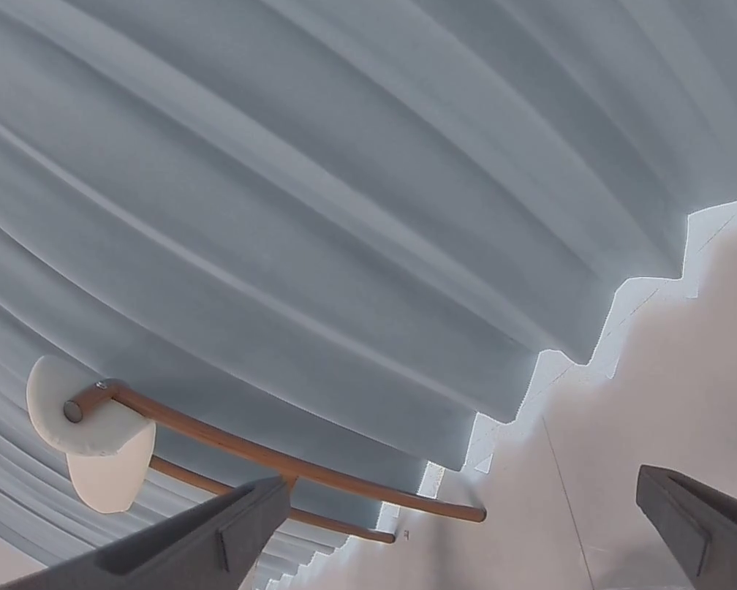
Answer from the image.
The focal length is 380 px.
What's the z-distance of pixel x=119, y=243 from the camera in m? 0.576
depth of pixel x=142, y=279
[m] 0.586
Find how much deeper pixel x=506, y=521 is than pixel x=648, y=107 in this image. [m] 0.219
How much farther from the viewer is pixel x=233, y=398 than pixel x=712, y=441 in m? 0.452
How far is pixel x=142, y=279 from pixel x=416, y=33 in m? 0.526
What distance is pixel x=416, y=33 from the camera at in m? 0.361
